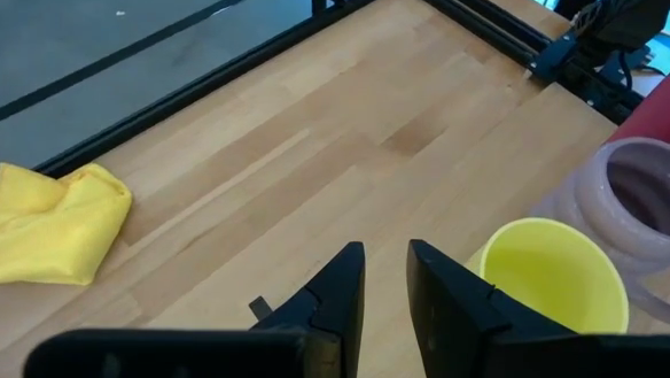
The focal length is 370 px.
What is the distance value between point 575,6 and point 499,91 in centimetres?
34.1

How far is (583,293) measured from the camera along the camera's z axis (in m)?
0.234

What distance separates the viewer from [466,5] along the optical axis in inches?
27.92

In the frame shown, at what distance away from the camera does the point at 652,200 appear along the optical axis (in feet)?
0.844

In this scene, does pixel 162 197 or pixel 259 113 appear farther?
pixel 259 113

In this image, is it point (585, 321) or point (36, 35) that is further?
point (36, 35)

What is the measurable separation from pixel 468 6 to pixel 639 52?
30.4 centimetres

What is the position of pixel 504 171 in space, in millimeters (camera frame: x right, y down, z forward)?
(165, -17, 358)

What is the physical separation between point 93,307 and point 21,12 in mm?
2220

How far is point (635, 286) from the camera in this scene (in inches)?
11.21

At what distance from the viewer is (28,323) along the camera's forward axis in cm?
40.8

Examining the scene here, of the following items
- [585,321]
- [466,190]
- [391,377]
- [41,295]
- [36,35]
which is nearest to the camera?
[585,321]

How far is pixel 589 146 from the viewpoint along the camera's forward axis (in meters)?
0.376

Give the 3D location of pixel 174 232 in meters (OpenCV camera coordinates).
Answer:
(-0.200, 0.055, 0.467)

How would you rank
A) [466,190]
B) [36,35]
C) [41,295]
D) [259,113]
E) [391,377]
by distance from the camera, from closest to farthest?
[391,377] → [466,190] → [41,295] → [259,113] → [36,35]

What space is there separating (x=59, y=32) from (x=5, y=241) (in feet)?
6.298

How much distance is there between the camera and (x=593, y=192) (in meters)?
0.254

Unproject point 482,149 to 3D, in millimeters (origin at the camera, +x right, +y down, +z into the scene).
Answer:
(148, -39, 370)

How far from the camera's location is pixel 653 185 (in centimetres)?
25.4

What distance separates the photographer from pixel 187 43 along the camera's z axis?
6.065 ft

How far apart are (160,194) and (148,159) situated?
6.2 cm

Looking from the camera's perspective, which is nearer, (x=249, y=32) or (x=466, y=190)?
(x=466, y=190)

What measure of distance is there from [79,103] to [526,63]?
1.763 m
